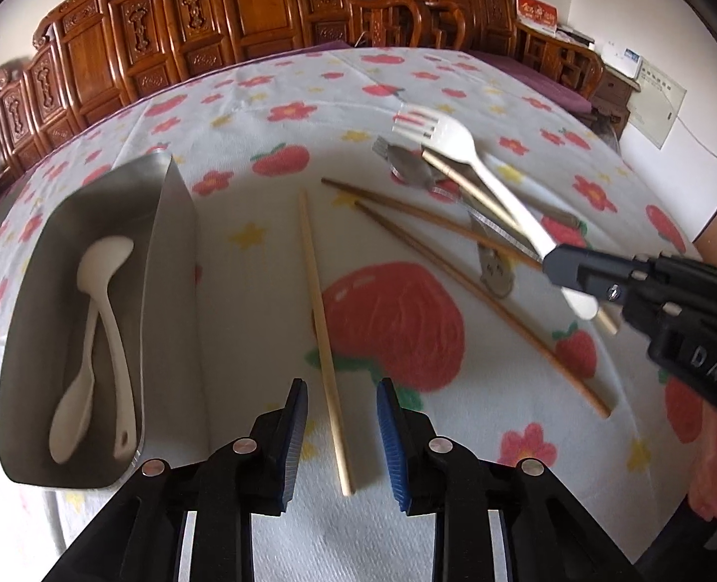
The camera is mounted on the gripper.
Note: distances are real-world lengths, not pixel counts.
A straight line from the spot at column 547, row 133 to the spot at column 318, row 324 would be thirty-seven centimetres long.
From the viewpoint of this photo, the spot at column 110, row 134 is thirty-four centimetres away.
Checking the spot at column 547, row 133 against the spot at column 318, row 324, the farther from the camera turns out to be the spot at column 547, row 133.
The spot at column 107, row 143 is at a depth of thirty-two centimetres.
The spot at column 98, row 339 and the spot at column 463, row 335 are twenty-two centimetres apart.
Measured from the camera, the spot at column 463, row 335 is fifteen centimetres away.
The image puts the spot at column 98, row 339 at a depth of fourteen centimetres.
